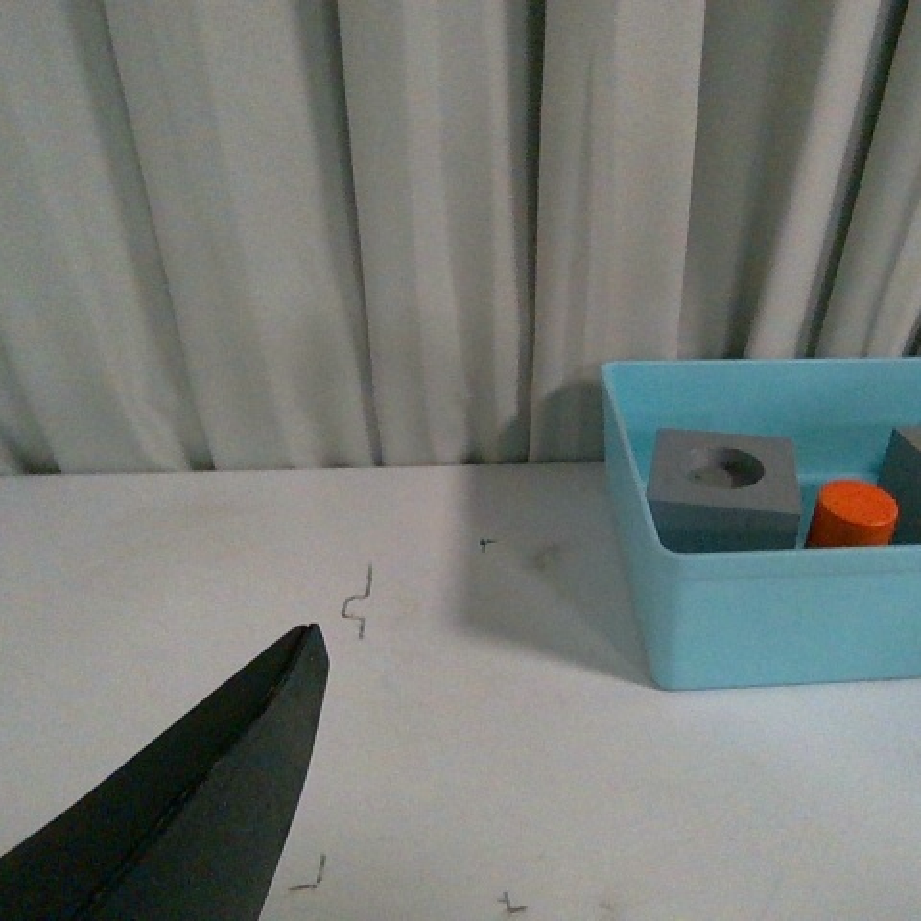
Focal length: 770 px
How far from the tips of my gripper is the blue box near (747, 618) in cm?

roughly 30.8 centimeters

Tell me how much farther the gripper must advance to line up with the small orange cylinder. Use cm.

About 29.1 centimeters.

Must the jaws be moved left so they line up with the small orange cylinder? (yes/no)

No.

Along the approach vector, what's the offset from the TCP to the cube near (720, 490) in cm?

30.7 centimeters forward.

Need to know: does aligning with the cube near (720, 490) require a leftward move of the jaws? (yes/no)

No.

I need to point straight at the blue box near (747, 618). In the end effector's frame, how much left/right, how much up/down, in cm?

9.1 centimeters right, then 19.1 centimeters down.

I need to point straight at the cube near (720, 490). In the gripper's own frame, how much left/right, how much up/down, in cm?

9.0 centimeters right, then 16.5 centimeters down.

